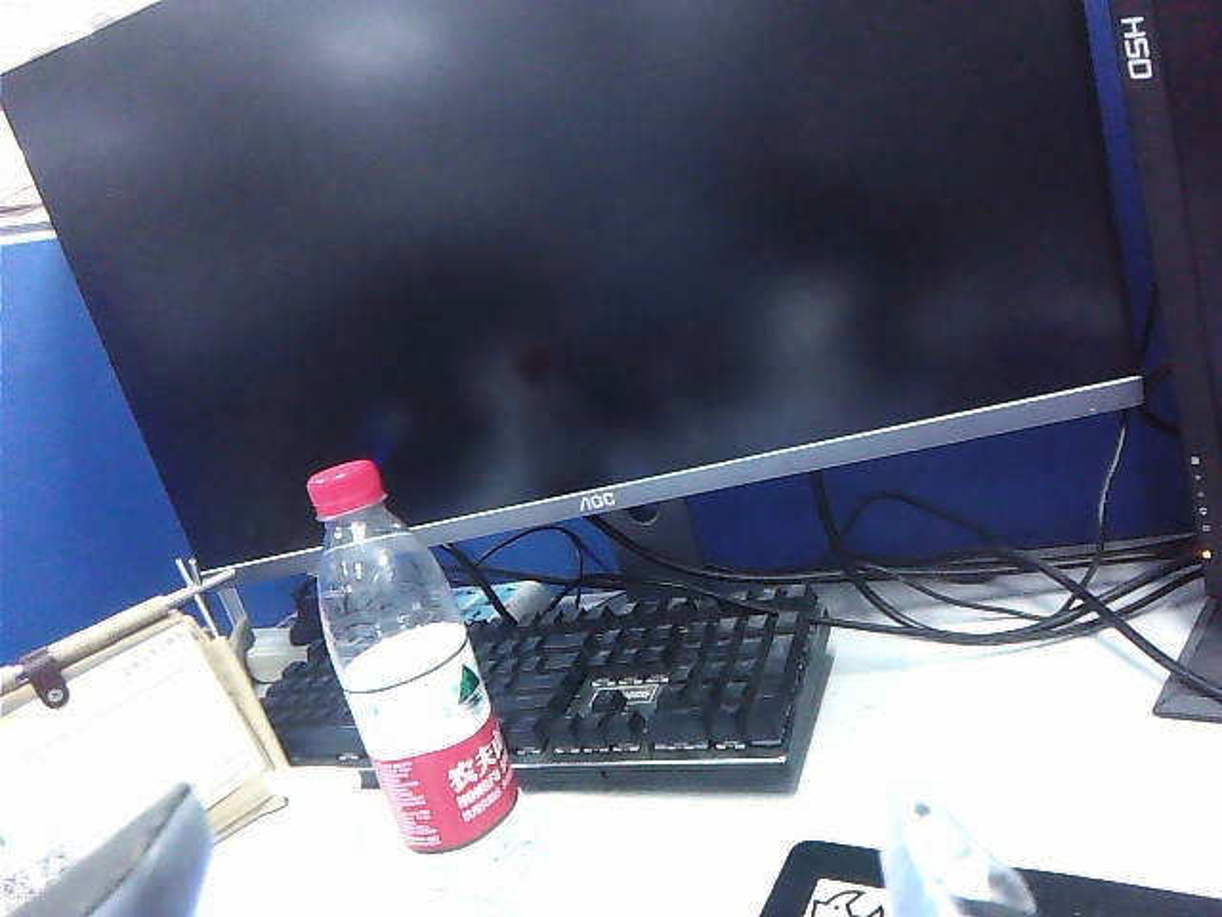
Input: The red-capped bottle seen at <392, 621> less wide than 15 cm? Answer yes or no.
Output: Yes
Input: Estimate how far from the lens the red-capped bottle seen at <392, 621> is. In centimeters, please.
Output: From the viewpoint of this photo, the red-capped bottle seen at <392, 621> is 40.3 cm away.
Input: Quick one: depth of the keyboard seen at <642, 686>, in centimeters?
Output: Along the camera's viewing axis, the keyboard seen at <642, 686> is 51.7 cm out.
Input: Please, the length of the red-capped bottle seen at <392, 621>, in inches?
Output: Based on the photo, the length of the red-capped bottle seen at <392, 621> is estimated at 7.5 in.
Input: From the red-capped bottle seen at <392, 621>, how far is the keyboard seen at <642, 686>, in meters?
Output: The actual distance between the red-capped bottle seen at <392, 621> and the keyboard seen at <642, 686> is close to 0.175 m.
